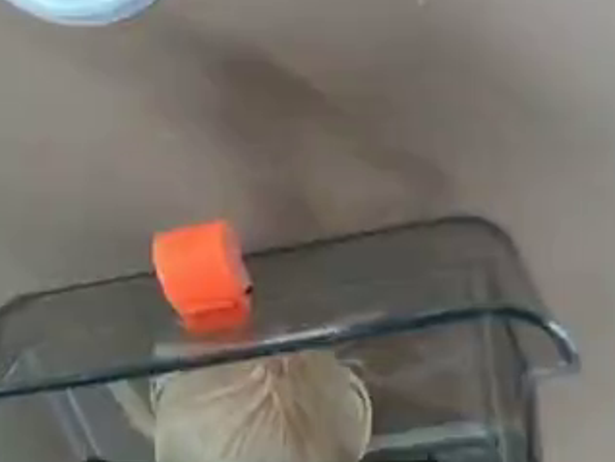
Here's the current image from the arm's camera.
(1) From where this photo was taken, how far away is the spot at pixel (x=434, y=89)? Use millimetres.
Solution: 206 millimetres
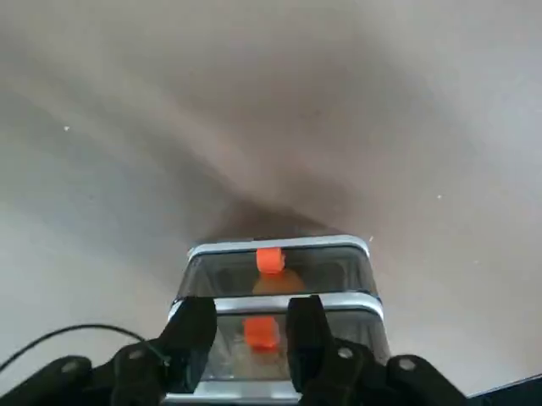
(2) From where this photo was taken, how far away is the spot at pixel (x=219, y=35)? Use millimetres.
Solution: 155 millimetres
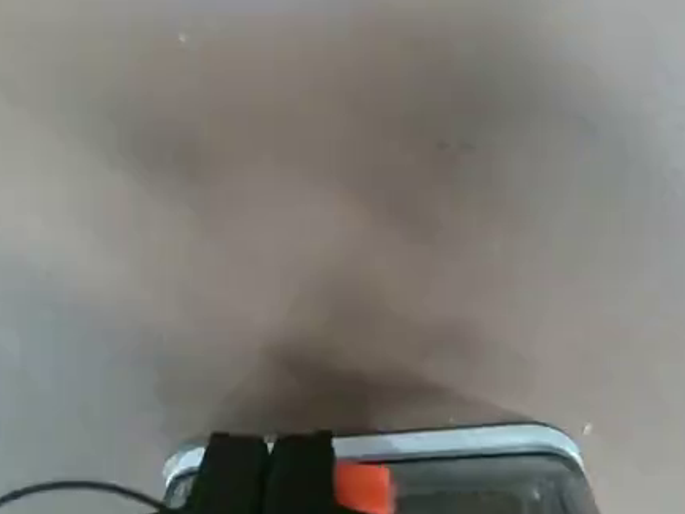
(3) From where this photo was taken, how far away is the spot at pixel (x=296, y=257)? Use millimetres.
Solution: 155 millimetres
